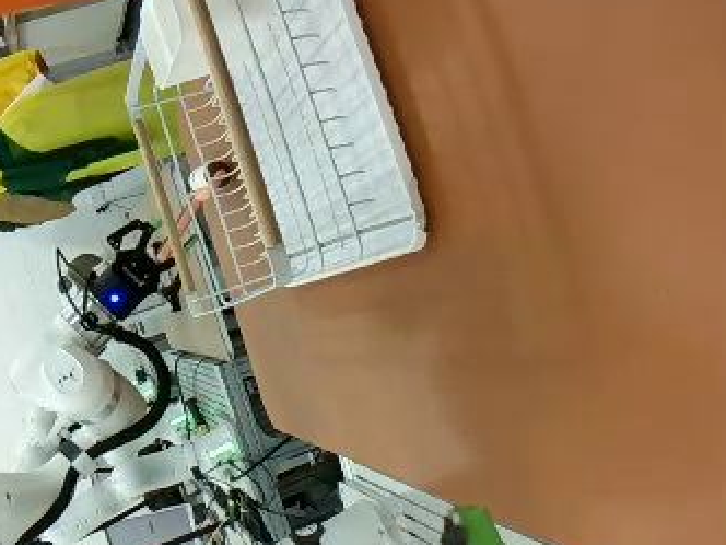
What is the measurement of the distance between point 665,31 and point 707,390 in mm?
198

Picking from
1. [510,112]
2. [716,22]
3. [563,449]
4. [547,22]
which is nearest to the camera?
[716,22]

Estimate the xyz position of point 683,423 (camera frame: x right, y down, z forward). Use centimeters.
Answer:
(19.8, 8.7, 45.1)

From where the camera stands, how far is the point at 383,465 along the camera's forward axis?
937 mm

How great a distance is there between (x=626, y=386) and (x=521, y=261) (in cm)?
12.4

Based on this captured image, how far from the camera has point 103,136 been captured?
8.467 ft

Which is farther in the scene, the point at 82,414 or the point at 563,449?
the point at 82,414

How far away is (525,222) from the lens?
0.55 m

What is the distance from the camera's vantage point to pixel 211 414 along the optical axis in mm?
2728

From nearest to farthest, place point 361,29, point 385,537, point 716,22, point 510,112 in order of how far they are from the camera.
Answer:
point 716,22
point 510,112
point 361,29
point 385,537

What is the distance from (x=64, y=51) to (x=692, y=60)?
17.597 ft

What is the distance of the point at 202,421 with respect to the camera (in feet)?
9.51

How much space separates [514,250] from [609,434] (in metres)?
0.15

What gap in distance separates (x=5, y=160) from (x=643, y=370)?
2.51 metres

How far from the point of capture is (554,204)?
517 mm

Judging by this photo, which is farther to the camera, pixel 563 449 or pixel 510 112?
pixel 563 449

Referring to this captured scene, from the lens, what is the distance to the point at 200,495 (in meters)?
2.73

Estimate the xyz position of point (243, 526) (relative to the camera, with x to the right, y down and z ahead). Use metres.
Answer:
(-0.395, 0.867, 2.590)

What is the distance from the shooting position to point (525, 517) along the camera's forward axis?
0.66 m

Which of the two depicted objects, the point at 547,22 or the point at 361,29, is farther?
the point at 361,29

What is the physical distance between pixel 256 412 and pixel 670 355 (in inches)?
74.92

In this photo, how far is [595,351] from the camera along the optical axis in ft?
1.69

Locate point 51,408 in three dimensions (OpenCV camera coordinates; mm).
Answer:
(-452, 196, 1080)
